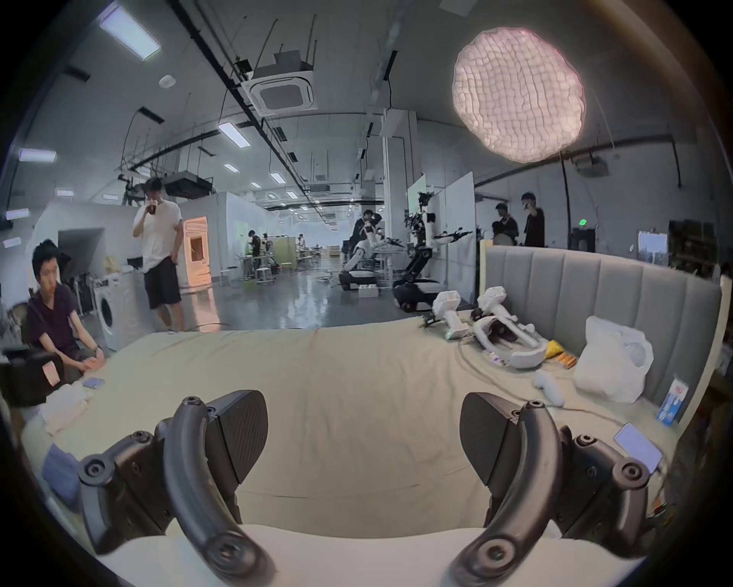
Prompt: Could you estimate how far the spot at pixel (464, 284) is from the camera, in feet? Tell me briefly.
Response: About 9.2 ft from the camera.

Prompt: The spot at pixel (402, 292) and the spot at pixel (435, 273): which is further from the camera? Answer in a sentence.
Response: My answer is the spot at pixel (435, 273).

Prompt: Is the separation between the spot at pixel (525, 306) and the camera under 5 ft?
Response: Yep.

